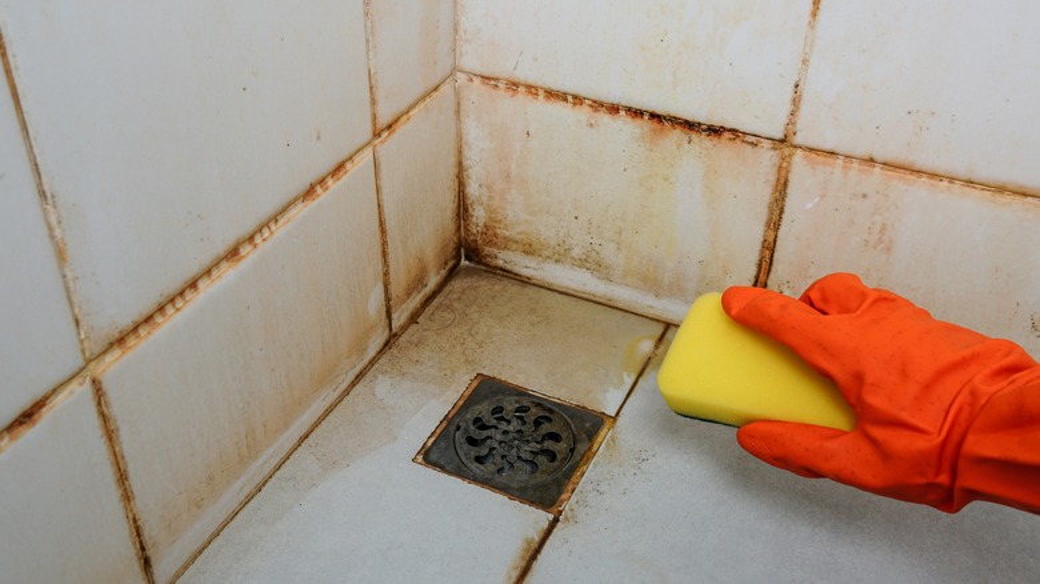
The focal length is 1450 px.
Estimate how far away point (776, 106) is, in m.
0.922
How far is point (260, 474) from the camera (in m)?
0.910
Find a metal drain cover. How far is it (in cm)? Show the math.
Position in the image: (512, 442)
Edge pixels: (435, 434), (587, 448)
Span in the image = sqrt((587 - 435)**2 + (448 - 434)**2) = 153 px
Actual span ~ 10.0 cm
Depth = focal length * actual span / span in the image = 1450 * 10.0 / 153 = 94.8 cm
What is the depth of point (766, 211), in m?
0.965
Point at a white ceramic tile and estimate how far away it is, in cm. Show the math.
Position in the image: (610, 200)
Edge pixels: (463, 163), (759, 238)
Span in the image = sqrt((759 - 463)**2 + (238 - 163)**2) = 305 px
Actual span ~ 21.3 cm
Depth = focal length * actual span / span in the image = 1450 * 21.3 / 305 = 101.3 cm
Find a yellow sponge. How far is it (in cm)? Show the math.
Position in the image: (743, 375)
Edge pixels: (670, 348), (855, 418)
Span in the image = sqrt((855 - 670)**2 + (418 - 348)**2) = 198 px
Actual span ~ 11.9 cm
Depth = focal length * actual span / span in the image = 1450 * 11.9 / 198 = 87.1 cm
